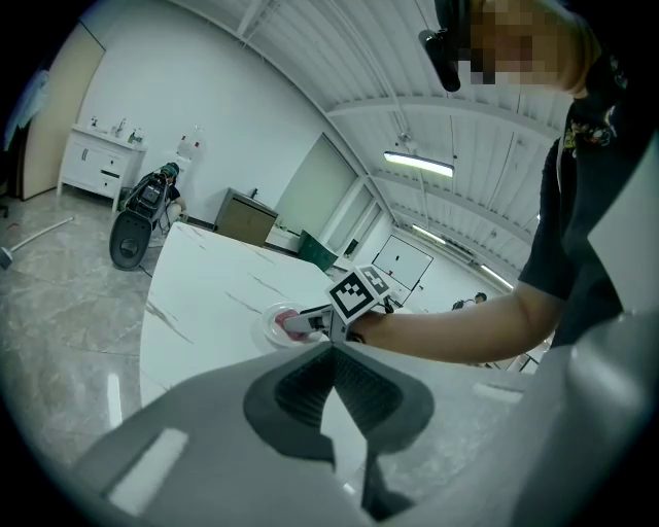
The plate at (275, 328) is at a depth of 291 mm.
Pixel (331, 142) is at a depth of 2763 mm.
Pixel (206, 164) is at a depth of 1673 mm.
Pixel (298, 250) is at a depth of 3471 mm.
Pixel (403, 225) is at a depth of 4645 mm.
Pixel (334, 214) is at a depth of 3916 mm.
